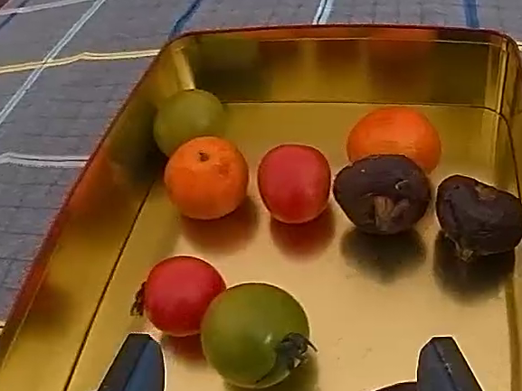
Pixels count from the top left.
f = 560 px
<question>For the red tomato seen at (x=292, y=179), is its width over 10 millimetres?</question>
<answer>Yes</answer>
<question>Could you tell me the width of the dark brown fruit seen at (x=383, y=195)? I need it in mm. Just the number.</question>
<answer>35</answer>
<question>What depth does the camera see the dark brown fruit seen at (x=383, y=195) at? I need it in mm. Just the number.</question>
<answer>212</answer>
<question>Any idea how far the red tomato seen at (x=292, y=179) is from the dark brown fruit seen at (x=383, y=195)? I need it in mm. Just the number.</question>
<answer>39</answer>
<question>At what distance from the camera does the red tomato seen at (x=292, y=179) appear? I need it in mm. Just the number.</question>
<answer>229</answer>
